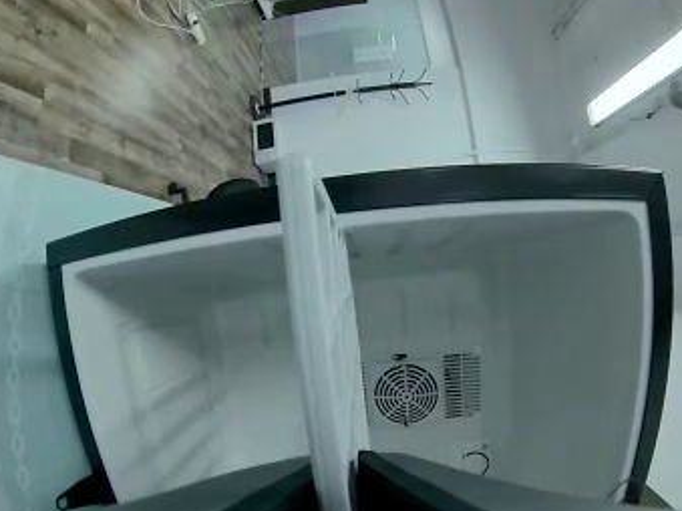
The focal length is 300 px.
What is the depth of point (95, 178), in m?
1.004
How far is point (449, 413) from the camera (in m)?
0.376
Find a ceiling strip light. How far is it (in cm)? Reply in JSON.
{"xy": [602, 105], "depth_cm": 159.5}
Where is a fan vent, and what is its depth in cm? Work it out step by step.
Pixel: (405, 395)
Opposite edges: (383, 415), (427, 371)
Span in pixels = √((427 - 383)² + (415 - 371)²) = 62 px
Physical span ≈ 8.2 cm
Depth = focal length × physical span / span in pixels = 300 × 8.2 / 62 = 39.7 cm
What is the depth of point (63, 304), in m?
0.204
